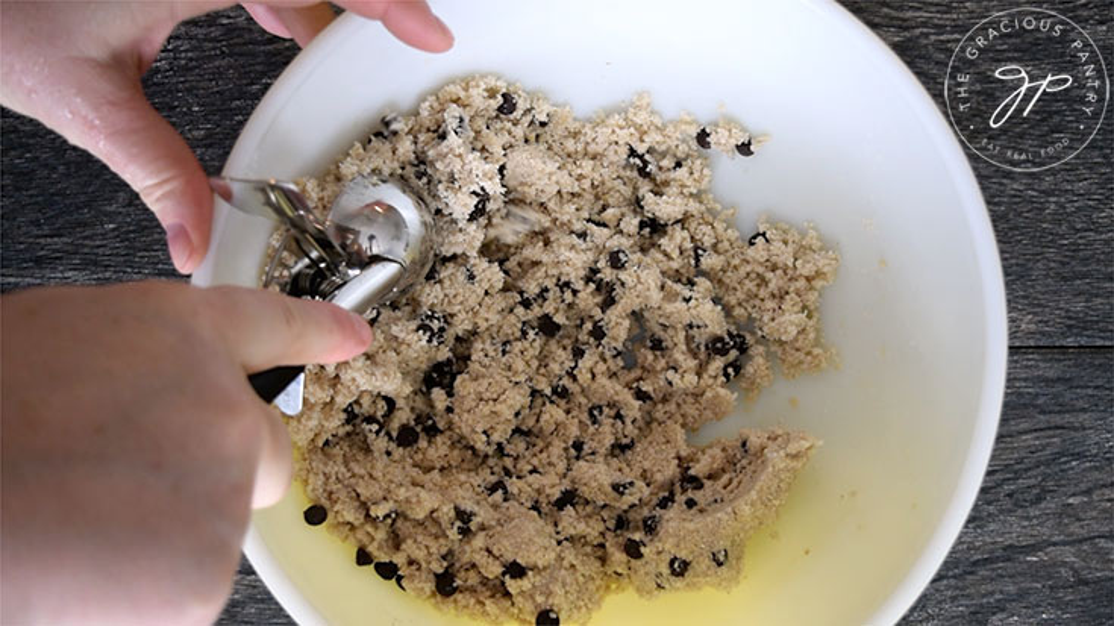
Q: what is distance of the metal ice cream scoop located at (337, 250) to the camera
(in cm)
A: roughly 55.0cm
